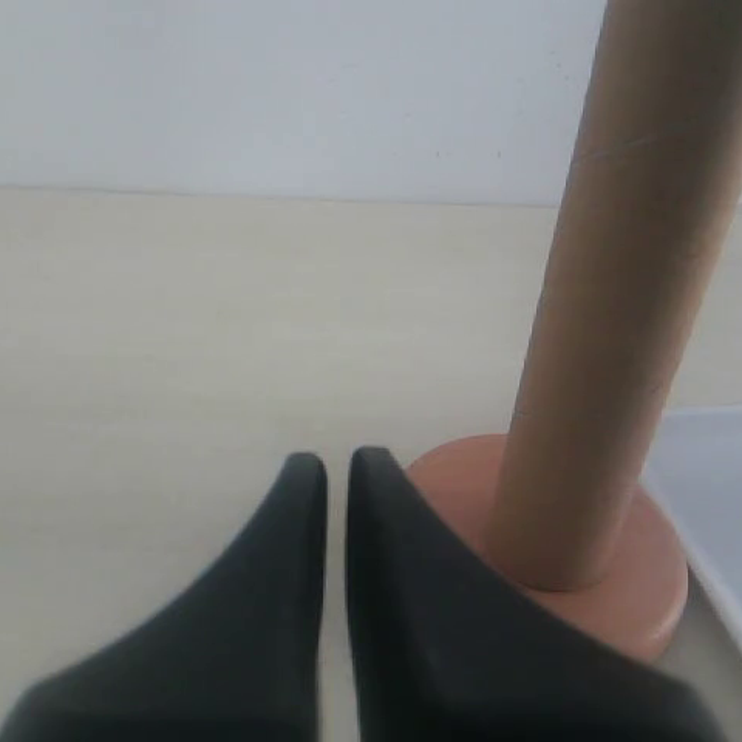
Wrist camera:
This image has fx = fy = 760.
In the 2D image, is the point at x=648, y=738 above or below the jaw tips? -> below
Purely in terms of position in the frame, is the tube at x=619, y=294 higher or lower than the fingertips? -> higher
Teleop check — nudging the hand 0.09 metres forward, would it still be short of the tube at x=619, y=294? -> yes
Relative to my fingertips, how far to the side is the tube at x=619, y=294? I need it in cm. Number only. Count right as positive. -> +8.4
